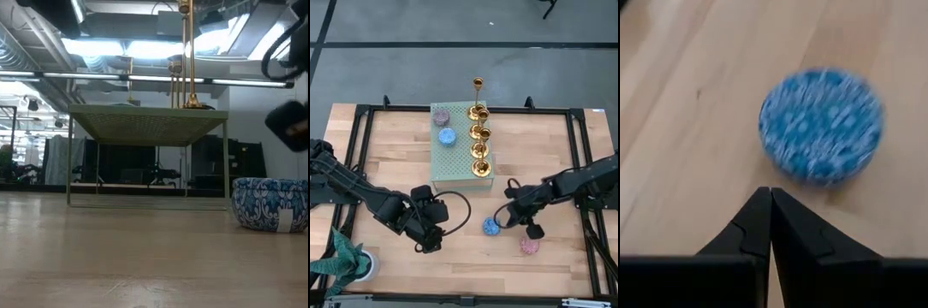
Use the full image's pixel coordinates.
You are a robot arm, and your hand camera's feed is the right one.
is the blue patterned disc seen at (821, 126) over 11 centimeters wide No.
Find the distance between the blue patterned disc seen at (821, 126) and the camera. 13.7 centimeters.
